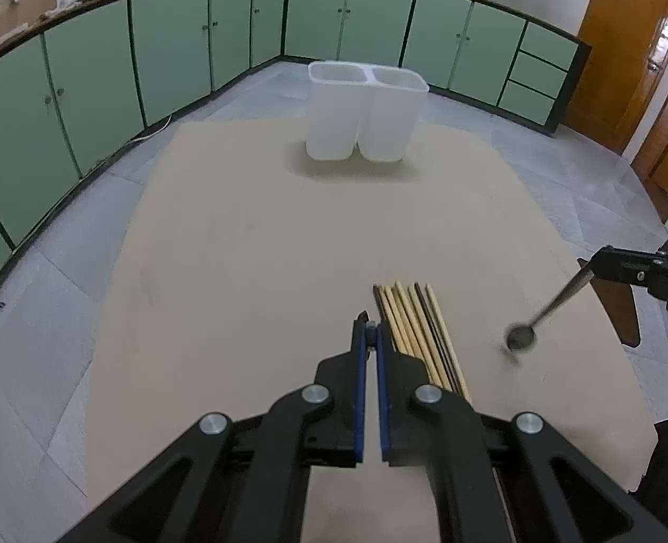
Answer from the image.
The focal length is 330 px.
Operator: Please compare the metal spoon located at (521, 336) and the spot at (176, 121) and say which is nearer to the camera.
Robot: The metal spoon located at (521, 336) sits closer.
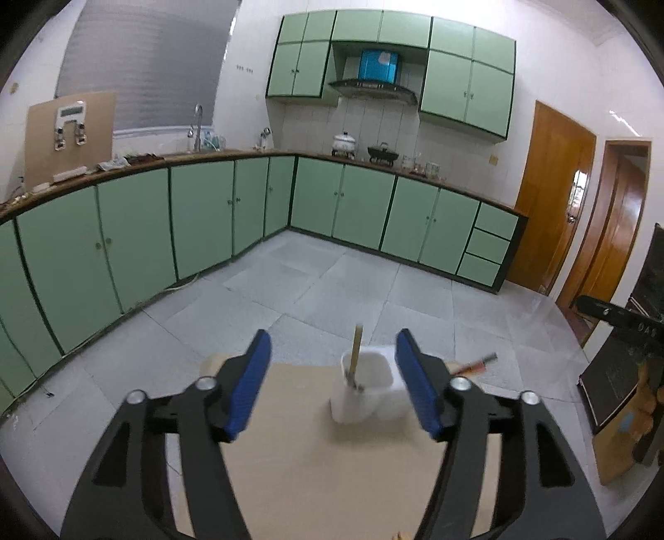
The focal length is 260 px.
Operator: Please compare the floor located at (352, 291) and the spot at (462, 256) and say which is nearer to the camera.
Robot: The floor located at (352, 291) sits closer.
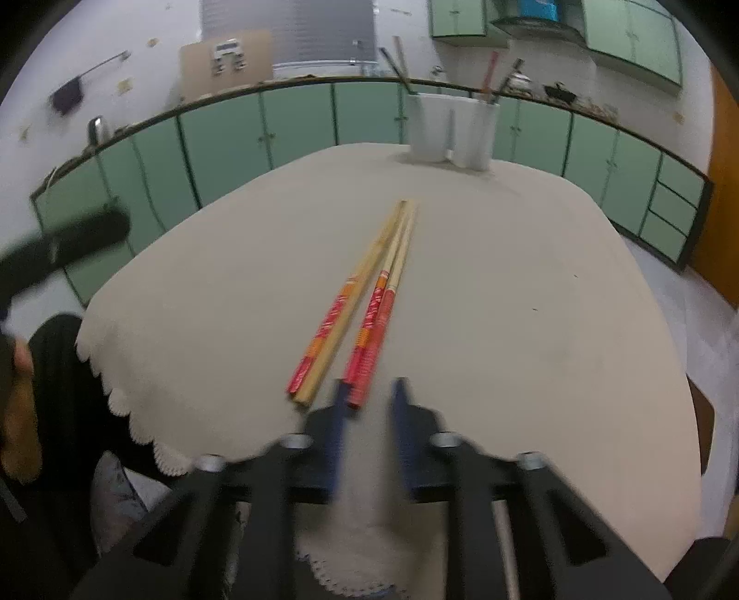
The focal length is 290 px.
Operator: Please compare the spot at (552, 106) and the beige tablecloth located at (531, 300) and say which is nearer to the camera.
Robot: The beige tablecloth located at (531, 300) sits closer.
